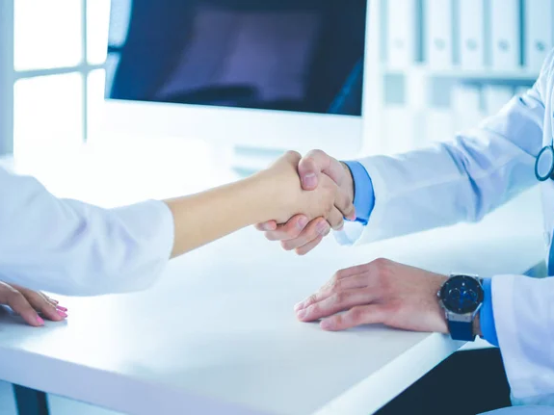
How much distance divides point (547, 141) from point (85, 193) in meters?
0.90

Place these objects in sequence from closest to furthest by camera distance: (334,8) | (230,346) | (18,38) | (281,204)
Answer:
1. (230,346)
2. (281,204)
3. (334,8)
4. (18,38)

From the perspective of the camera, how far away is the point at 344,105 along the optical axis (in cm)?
156

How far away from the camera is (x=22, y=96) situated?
94.4 inches

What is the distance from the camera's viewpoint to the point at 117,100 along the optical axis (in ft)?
5.91

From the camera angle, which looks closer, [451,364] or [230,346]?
[230,346]

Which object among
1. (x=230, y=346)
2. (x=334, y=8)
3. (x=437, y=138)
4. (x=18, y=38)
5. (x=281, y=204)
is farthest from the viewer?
(x=18, y=38)

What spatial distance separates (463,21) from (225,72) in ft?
1.93

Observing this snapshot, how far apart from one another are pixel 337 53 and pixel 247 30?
0.20 metres

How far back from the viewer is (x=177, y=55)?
171cm

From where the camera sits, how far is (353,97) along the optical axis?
1553 mm

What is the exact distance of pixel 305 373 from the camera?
2.55 ft

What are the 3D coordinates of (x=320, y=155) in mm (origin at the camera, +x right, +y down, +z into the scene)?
(70, -84, 1325)

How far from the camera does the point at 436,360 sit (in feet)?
3.01

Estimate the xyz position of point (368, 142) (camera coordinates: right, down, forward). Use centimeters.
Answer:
(23, -16, 205)

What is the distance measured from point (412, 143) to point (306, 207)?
26.6 inches

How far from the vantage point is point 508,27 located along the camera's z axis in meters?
1.82

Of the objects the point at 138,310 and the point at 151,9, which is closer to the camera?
the point at 138,310

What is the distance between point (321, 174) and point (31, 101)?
4.61 ft

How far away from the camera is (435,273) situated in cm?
103

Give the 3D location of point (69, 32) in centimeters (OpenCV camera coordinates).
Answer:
(-64, -54, 254)

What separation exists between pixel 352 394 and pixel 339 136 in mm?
869

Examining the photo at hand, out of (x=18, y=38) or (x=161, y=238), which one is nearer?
(x=161, y=238)
